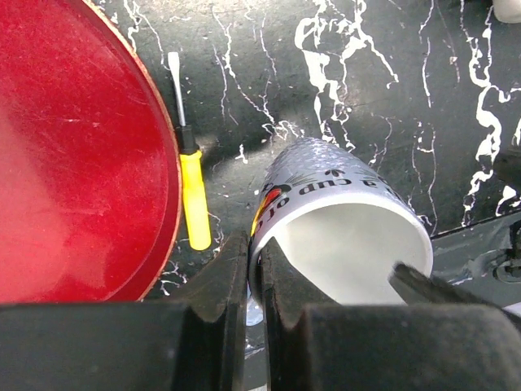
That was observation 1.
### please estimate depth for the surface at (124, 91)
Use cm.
23.6

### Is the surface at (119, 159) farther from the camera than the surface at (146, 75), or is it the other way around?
surface at (119, 159)

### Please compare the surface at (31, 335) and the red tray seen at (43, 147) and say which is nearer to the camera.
surface at (31, 335)

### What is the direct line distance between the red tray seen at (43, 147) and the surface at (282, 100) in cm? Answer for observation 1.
17.1

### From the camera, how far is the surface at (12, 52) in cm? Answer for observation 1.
21.4

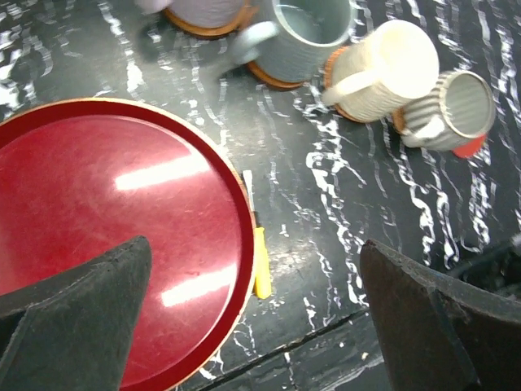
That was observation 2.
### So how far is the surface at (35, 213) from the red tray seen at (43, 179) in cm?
3.4

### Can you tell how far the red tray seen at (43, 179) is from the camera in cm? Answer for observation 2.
34.3

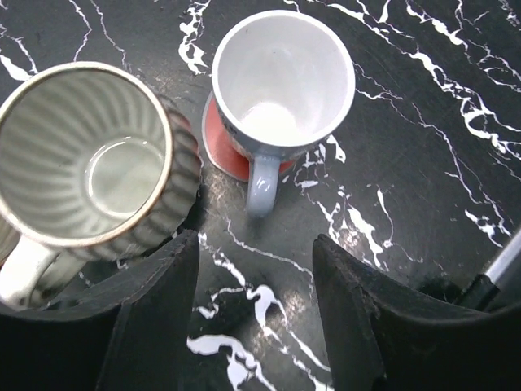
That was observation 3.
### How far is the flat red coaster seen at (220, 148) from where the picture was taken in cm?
25.1

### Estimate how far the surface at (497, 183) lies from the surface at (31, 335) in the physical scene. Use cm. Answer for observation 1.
39.5

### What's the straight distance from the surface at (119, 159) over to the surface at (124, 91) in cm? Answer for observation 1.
4.8

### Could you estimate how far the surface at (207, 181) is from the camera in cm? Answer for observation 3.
24.8

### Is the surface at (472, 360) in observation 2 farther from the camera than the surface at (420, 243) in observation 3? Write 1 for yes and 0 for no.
0

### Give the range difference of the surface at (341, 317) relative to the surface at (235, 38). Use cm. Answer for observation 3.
-6.9

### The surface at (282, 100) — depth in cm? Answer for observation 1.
26.4

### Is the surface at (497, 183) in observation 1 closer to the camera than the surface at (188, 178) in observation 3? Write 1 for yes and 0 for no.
0

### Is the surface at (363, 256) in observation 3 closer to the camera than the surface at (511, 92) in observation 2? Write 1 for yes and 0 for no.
1

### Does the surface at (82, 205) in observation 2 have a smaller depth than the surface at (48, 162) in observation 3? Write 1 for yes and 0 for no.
0

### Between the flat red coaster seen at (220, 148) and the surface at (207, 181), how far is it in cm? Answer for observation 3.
2.5

